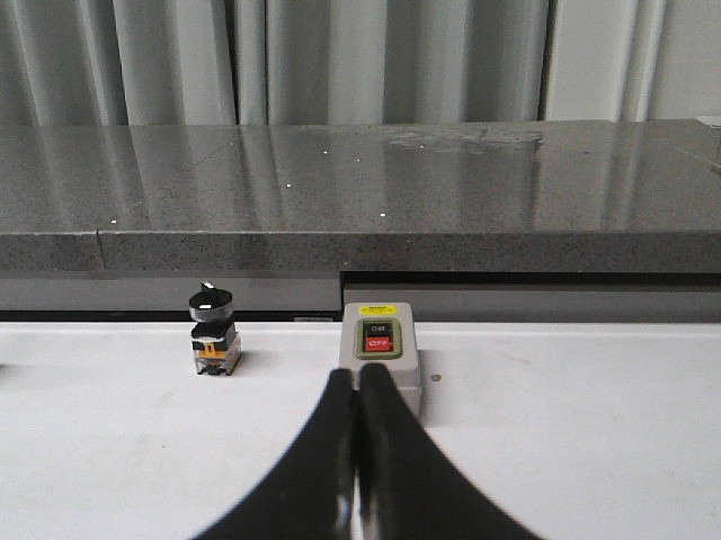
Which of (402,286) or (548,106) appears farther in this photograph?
(548,106)

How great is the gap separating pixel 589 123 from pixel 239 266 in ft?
2.628

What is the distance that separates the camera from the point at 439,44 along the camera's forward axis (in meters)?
1.096

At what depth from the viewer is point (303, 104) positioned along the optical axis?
1.134m

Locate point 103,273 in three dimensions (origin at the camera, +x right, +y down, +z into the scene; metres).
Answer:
(-0.242, 0.016, 0.534)

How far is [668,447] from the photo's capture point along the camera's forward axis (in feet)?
1.224

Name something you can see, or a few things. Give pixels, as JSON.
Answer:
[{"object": "grey switch box", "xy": [382, 358]}]

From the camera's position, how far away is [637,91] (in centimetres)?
104.8

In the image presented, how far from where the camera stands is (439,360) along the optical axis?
476mm

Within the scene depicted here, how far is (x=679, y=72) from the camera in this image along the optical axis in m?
1.038

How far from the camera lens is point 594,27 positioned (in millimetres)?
1016

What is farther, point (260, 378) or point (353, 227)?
point (353, 227)

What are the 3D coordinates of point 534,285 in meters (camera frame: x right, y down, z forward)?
(0.169, 0.027, 0.528)

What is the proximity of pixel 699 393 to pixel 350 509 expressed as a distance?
45.1 cm

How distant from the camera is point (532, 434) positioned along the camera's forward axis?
38.7 centimetres

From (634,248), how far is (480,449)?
238 mm

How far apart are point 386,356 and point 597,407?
0.163m

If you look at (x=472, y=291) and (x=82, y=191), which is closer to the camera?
(x=472, y=291)
